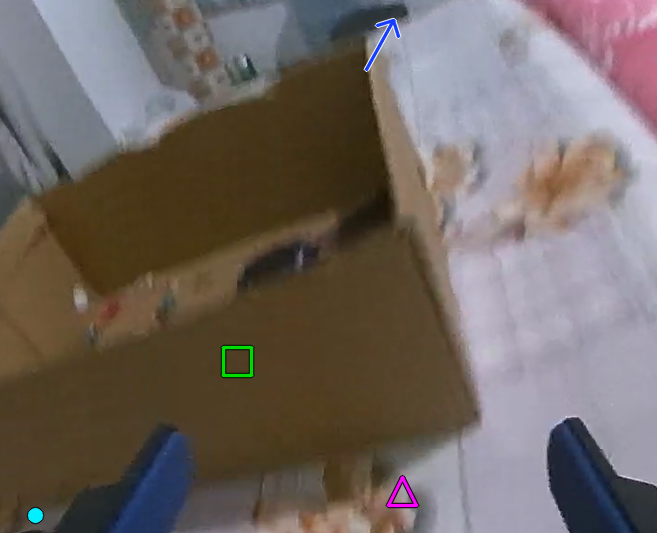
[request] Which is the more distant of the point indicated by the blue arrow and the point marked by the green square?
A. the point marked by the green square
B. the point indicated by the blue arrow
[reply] B.
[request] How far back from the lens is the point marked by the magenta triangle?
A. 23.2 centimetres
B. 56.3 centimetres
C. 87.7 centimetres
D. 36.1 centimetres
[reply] A.
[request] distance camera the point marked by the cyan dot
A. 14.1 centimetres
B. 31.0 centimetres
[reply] B.
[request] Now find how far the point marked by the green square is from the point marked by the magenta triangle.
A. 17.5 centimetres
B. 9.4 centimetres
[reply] B.
